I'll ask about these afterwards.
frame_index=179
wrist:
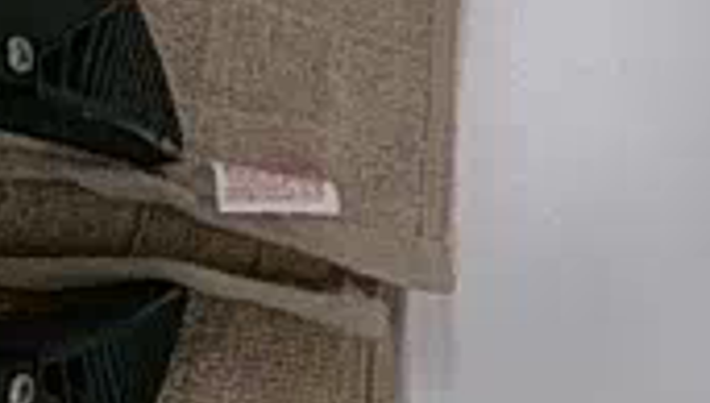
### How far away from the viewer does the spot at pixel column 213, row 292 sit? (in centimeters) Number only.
21.5

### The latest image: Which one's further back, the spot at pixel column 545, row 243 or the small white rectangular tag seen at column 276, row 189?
spot at pixel column 545, row 243

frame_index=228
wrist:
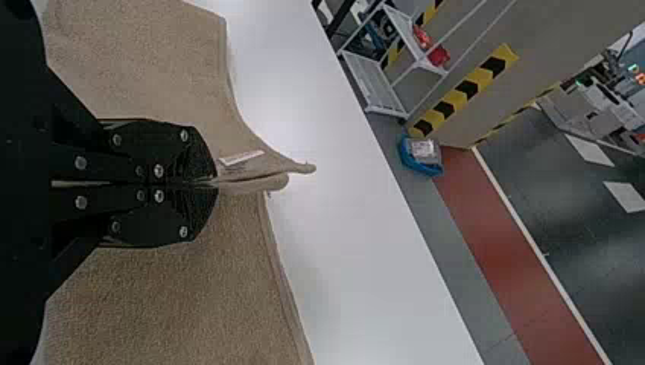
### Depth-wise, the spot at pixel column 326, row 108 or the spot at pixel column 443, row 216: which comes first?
spot at pixel column 326, row 108

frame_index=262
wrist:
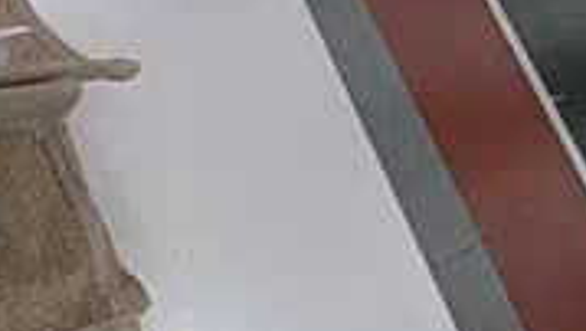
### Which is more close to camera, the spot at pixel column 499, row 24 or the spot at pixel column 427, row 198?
spot at pixel column 427, row 198

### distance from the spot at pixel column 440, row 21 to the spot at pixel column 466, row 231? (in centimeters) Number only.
79.1

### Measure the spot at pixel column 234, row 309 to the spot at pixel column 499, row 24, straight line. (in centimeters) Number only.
273.2

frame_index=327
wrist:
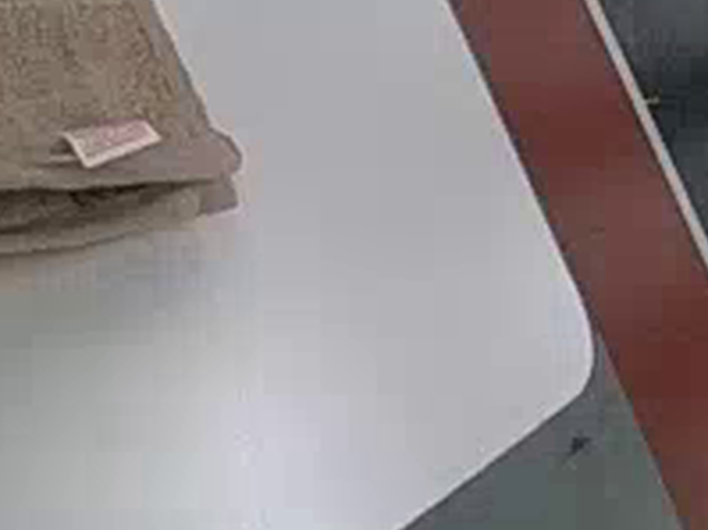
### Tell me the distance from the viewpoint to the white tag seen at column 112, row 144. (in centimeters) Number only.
23.5

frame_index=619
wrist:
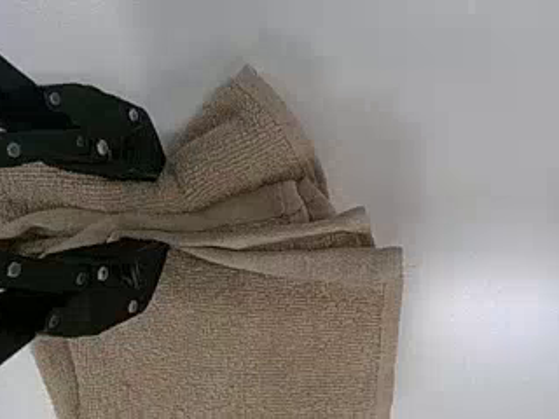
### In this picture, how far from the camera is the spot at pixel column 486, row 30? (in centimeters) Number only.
21.4

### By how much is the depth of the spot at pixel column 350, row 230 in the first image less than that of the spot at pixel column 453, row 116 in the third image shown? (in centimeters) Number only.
209.5

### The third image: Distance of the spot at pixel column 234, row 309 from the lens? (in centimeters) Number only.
31.5

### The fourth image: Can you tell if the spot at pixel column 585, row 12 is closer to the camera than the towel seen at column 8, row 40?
Nope.

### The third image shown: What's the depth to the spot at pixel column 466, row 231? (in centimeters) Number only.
210.2

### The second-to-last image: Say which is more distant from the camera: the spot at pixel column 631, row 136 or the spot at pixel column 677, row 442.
spot at pixel column 631, row 136

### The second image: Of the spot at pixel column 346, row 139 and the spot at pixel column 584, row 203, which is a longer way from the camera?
spot at pixel column 584, row 203

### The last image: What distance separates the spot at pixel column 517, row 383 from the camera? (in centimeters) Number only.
29.1

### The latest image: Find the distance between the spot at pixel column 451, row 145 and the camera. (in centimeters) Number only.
23.3

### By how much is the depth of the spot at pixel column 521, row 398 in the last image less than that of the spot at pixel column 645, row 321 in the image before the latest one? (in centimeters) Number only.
205.5

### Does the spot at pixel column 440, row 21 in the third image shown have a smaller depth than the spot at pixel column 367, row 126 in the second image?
Nope.

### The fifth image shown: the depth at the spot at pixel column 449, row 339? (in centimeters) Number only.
27.9

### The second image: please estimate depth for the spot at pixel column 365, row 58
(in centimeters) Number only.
246.0

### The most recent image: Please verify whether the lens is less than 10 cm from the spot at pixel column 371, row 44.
Nope.

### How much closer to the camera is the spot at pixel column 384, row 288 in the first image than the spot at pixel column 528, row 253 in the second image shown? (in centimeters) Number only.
218.8

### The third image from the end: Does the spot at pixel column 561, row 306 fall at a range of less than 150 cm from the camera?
Nope.

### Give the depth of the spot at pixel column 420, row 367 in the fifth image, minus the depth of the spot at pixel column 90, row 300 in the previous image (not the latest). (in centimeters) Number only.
6.3

